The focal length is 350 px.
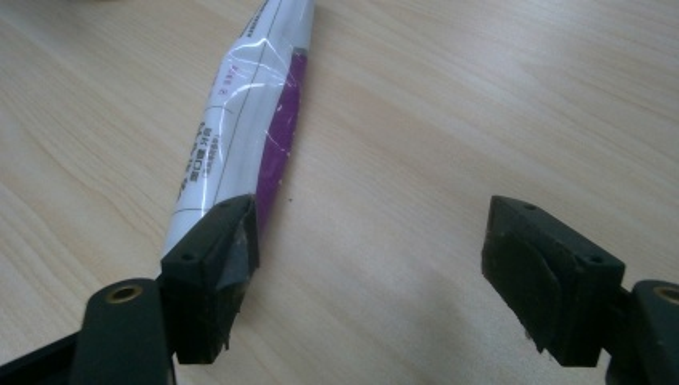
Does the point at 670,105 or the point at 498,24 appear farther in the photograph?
the point at 498,24

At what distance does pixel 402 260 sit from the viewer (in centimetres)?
13.5

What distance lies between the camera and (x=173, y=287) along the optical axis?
0.207ft

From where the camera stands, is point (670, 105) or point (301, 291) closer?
point (301, 291)

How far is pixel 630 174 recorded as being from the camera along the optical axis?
0.503ft

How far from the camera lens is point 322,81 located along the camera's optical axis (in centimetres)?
18.1

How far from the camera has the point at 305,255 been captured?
13.6 centimetres

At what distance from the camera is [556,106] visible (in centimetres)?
17.2

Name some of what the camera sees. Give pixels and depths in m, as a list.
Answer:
- tube (241,119): 0.137 m

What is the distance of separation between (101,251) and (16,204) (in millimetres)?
48

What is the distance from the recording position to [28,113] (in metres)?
0.174

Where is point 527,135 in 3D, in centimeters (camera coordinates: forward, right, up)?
(16.4, 8.9, 2.7)

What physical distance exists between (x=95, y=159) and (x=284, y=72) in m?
0.096

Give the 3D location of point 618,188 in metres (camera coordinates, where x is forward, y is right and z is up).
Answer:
(0.150, 0.122, 0.002)

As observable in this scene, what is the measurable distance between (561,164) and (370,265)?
9.9 centimetres

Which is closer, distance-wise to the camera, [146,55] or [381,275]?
[381,275]

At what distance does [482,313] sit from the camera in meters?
0.126

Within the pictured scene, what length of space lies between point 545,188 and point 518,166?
1.5cm
